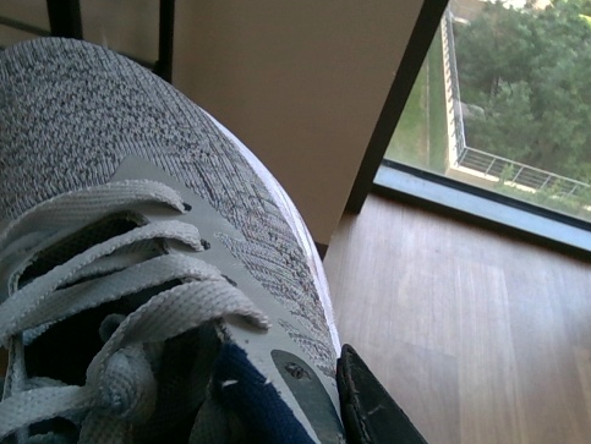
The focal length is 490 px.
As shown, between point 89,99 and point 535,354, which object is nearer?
point 89,99

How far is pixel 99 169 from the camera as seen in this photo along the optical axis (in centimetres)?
12.6

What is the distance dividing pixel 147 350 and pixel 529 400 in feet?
2.755

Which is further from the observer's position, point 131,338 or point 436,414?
point 436,414

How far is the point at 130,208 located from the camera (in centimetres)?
11.2

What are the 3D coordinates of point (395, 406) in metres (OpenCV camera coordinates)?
(0.016, 0.029, 0.074)

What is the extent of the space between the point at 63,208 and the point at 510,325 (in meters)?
0.914

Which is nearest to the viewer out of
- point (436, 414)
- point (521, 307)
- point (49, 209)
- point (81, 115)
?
point (49, 209)

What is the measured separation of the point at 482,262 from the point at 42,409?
1.018 metres

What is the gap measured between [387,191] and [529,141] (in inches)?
11.79

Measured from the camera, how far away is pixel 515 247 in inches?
41.84

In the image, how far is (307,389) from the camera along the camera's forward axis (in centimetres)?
7.6

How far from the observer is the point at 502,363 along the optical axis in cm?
81.3

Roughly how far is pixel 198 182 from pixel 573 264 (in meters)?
1.127

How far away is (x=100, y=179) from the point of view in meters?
0.124

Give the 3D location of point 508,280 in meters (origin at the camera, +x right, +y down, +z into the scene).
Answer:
(0.429, 0.119, 0.976)

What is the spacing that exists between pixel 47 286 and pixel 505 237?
1.116 m

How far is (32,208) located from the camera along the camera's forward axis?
0.112m

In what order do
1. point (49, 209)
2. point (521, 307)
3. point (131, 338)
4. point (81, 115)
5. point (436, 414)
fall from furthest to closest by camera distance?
point (521, 307)
point (436, 414)
point (81, 115)
point (49, 209)
point (131, 338)

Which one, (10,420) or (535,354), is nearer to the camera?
(10,420)

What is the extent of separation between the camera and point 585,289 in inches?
39.55

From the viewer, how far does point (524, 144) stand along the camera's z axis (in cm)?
98.7

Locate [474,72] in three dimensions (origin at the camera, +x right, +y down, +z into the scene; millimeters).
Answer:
(327, -273, 909)
